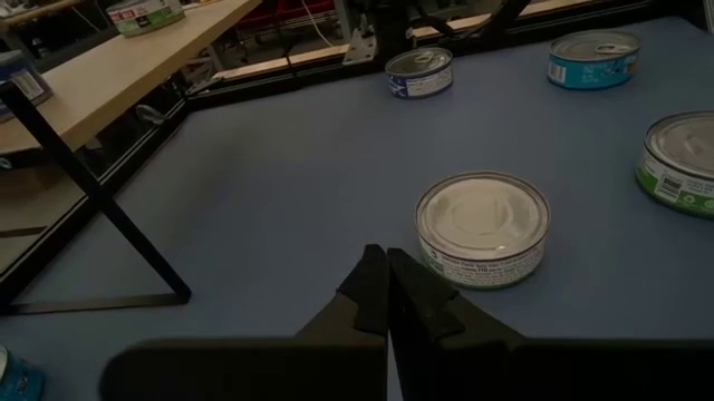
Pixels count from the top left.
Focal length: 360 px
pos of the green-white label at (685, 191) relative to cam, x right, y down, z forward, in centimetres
[20.9, -0.8, 22.9]
